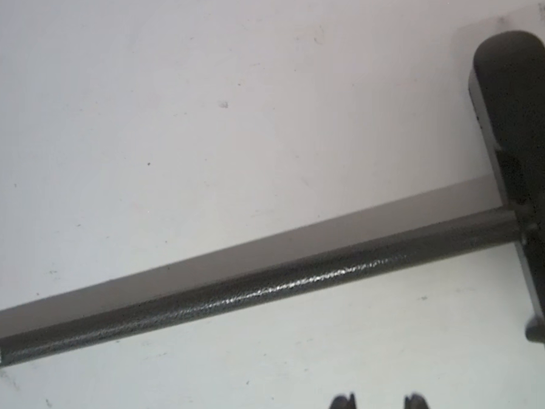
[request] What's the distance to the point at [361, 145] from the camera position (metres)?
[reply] about 0.177 m
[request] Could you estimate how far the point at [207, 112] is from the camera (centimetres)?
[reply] about 21.2 cm
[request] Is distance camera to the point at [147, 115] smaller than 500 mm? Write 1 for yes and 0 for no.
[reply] 1
